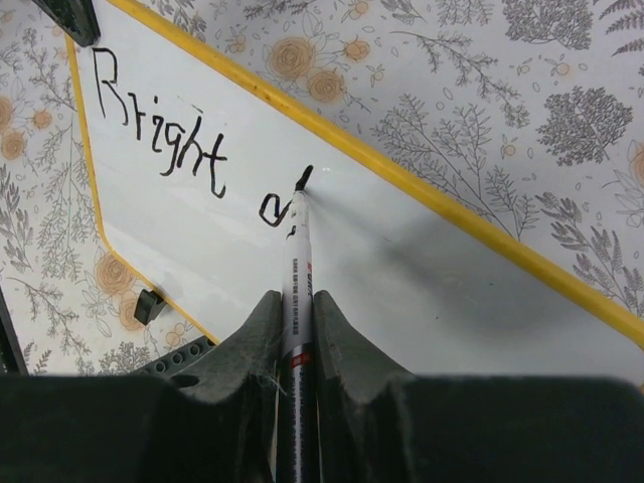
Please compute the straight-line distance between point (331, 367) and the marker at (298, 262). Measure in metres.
Looks like 0.065 m.
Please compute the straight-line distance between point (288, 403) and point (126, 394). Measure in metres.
Looks like 0.078 m.
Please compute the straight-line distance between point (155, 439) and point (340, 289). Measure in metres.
Looks like 0.170 m.
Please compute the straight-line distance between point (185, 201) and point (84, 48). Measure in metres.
Looks like 0.092 m.
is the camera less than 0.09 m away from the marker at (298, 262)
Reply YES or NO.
NO.
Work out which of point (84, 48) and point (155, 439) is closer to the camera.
The nearer one is point (155, 439).
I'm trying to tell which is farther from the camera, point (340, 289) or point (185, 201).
That would be point (185, 201).
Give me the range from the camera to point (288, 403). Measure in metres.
Depth: 0.104 m.
